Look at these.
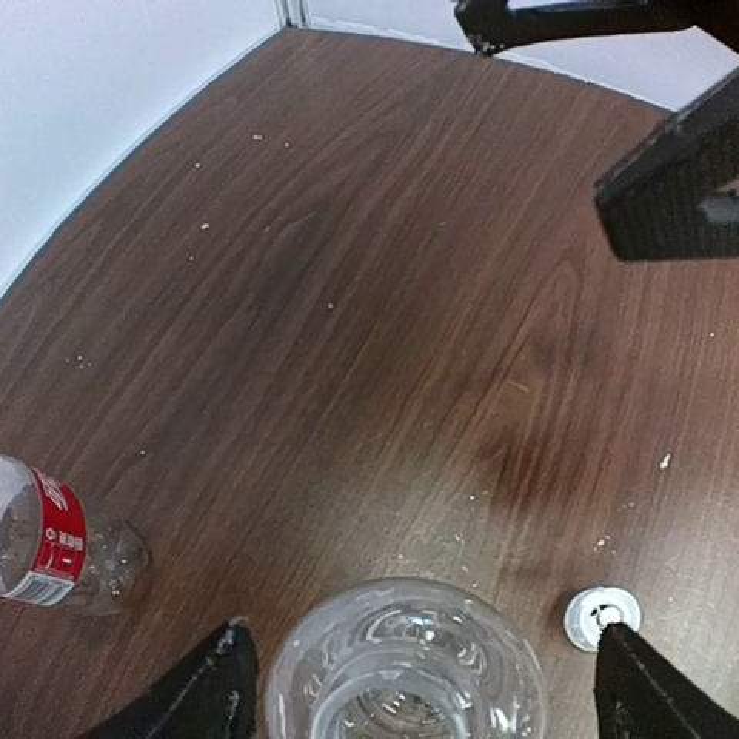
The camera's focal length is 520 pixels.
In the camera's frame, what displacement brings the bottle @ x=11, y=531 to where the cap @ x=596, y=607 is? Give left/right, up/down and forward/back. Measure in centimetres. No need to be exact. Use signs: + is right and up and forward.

[+24, -5, +7]

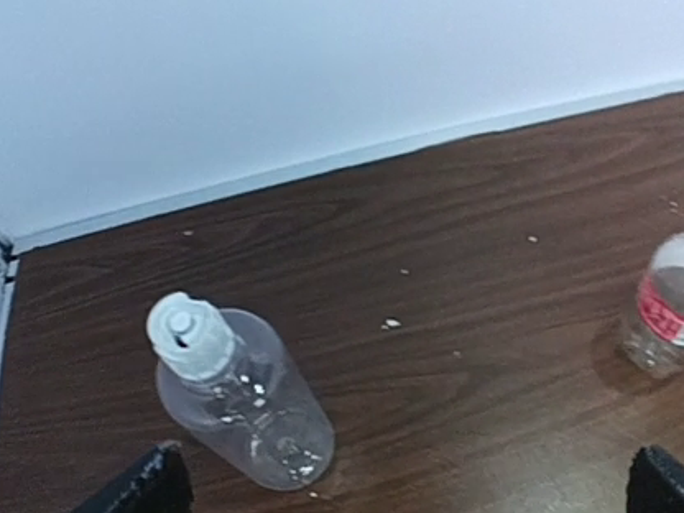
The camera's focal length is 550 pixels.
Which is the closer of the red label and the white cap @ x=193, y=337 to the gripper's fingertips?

white cap

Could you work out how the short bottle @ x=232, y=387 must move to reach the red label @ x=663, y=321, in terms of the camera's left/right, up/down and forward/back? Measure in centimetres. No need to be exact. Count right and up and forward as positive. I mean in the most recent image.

[+24, +1, +7]

